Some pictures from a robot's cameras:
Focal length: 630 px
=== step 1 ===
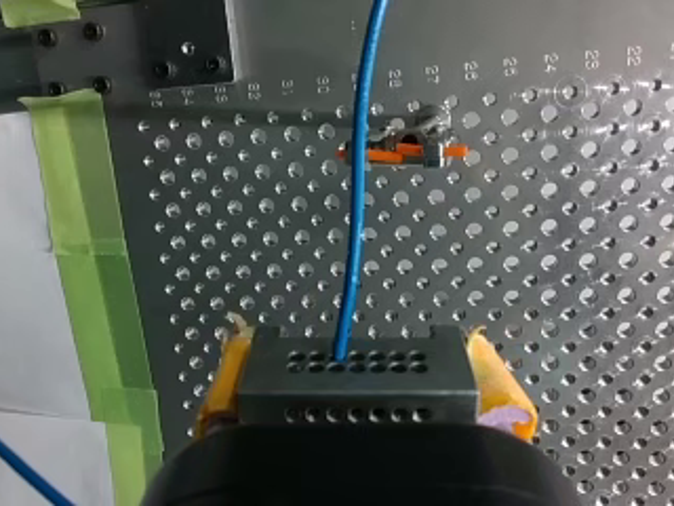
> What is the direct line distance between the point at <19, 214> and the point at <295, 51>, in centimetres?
20.8 centimeters.
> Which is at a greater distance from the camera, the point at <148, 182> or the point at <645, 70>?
The point at <148, 182>.
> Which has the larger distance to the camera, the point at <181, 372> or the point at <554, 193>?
The point at <181, 372>.
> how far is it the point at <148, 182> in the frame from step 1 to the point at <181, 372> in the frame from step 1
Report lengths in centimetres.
12.5 centimeters.
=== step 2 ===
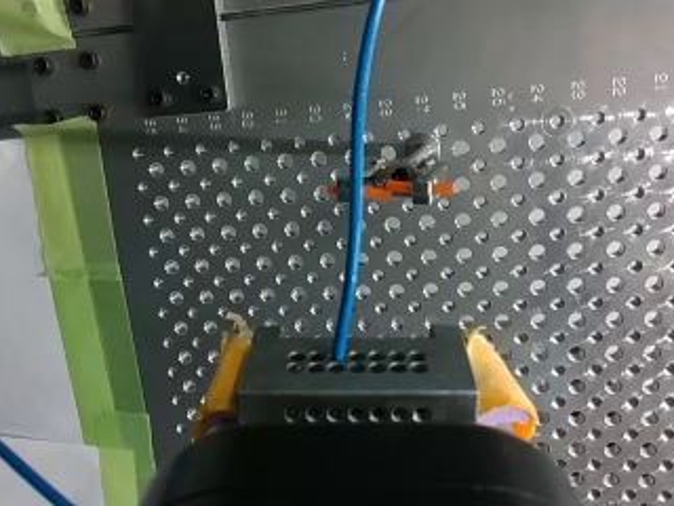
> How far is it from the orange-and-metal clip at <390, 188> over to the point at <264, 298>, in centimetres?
20.5 centimeters.
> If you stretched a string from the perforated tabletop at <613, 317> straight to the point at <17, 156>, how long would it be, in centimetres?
36.9 centimeters.
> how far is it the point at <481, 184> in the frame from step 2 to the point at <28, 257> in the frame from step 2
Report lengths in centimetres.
28.9 centimeters.
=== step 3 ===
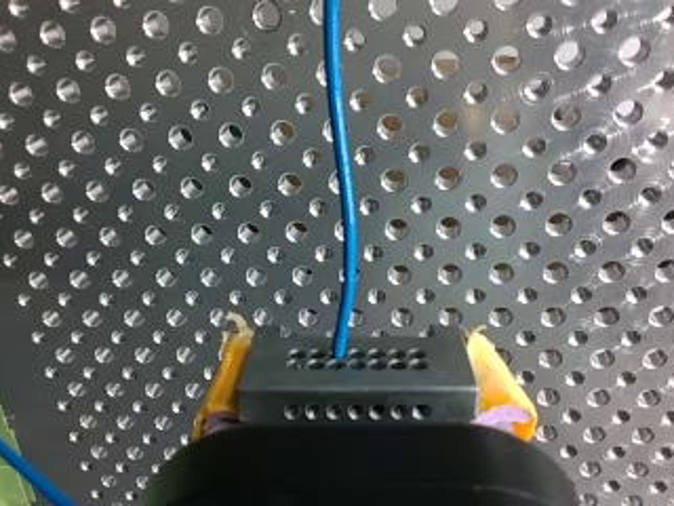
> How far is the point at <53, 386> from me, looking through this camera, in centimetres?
31.1 centimeters.
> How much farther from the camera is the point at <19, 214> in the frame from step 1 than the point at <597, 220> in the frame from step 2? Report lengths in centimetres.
6.8 centimeters.
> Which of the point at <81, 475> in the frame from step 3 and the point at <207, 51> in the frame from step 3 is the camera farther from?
The point at <81, 475> in the frame from step 3.
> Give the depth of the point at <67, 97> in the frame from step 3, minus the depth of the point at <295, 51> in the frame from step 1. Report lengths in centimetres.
-10.6 centimeters.
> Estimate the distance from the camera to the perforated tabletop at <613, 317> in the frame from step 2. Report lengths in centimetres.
35.6 centimeters.
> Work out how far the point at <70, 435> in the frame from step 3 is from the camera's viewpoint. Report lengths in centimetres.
32.5 centimeters.
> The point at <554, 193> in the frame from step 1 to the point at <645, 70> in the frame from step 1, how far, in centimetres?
7.3 centimeters.
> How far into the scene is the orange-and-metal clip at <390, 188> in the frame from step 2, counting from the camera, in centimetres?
20.1 centimeters.
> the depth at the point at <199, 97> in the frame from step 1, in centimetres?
36.7 centimeters.
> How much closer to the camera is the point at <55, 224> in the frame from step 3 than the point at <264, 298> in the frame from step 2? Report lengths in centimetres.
12.1 centimeters.
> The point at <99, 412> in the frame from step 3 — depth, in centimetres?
31.4 centimeters.
